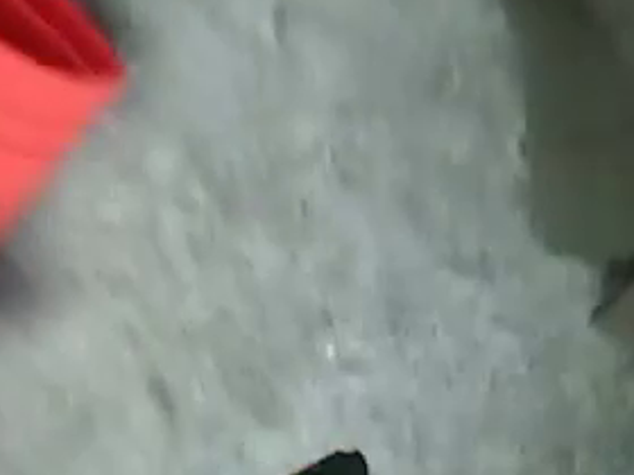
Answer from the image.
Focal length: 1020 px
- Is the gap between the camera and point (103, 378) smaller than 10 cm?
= No.
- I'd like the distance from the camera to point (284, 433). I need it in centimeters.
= 20.8
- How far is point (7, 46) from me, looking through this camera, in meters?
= 0.161
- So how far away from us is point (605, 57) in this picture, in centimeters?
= 16.6
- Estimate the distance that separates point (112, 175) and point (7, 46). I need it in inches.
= 1.3
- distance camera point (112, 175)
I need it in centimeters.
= 18.8
